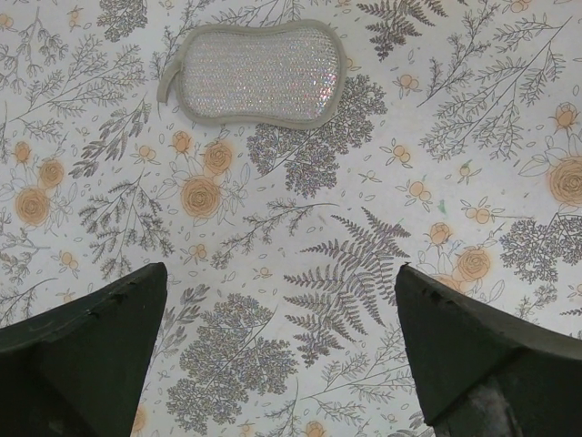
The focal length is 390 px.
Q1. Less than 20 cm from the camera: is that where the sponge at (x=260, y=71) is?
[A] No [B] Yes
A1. A

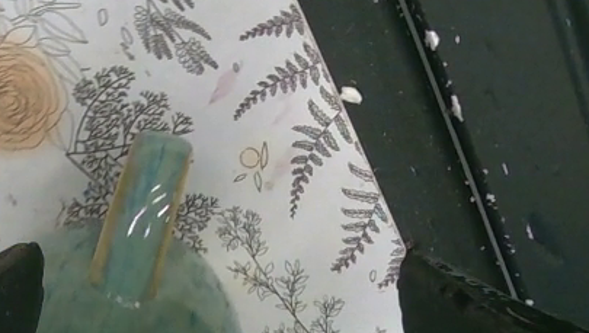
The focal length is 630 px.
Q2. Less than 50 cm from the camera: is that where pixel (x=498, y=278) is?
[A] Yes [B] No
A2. A

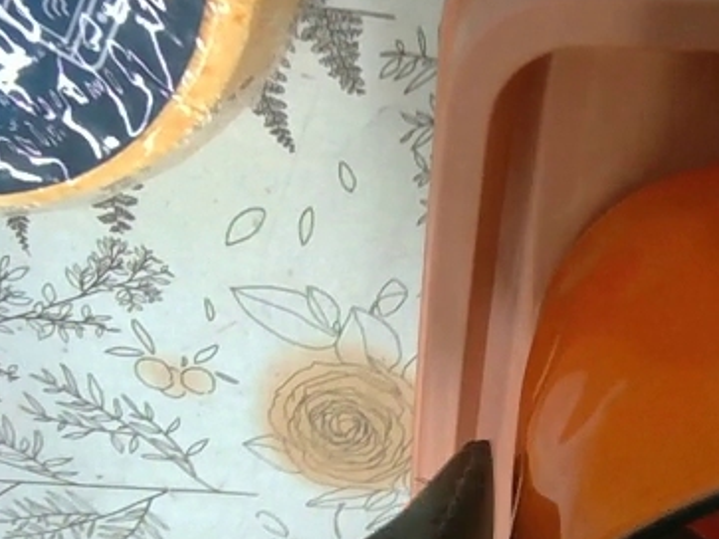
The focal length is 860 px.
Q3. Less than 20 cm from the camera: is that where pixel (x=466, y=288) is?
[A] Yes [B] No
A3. A

